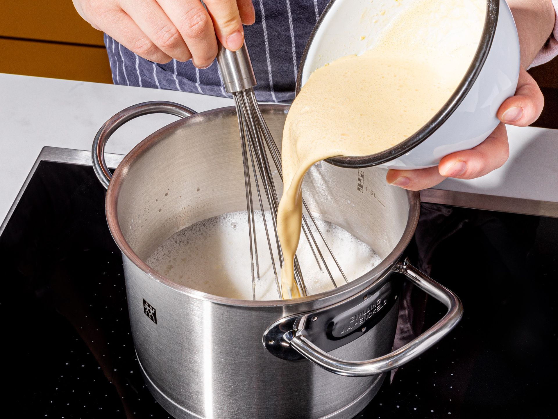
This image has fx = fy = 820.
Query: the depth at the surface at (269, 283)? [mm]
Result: Depth: 616 mm.
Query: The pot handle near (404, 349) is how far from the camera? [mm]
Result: Around 462 mm.
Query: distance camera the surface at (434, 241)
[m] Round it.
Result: Looks like 0.65 m.
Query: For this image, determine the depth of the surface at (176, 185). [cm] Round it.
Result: Around 64 cm.
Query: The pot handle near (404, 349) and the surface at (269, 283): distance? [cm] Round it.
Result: My estimate is 17 cm.
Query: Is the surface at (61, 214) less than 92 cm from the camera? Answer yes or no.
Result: Yes.
